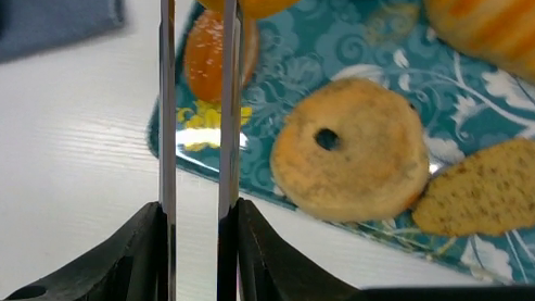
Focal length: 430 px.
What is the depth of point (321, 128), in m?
0.320
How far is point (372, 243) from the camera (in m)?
0.331
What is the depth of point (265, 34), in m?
0.358
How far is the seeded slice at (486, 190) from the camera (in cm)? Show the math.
Actual size ~ 6.1 cm
Endpoints: (474, 153), (501, 235)
Size in pixels = sqrt((501 - 474)**2 + (235 - 153)**2) = 86 px
Depth = focal length * actual size / size in pixels = 430 * 6.1 / 86 = 30.5 cm
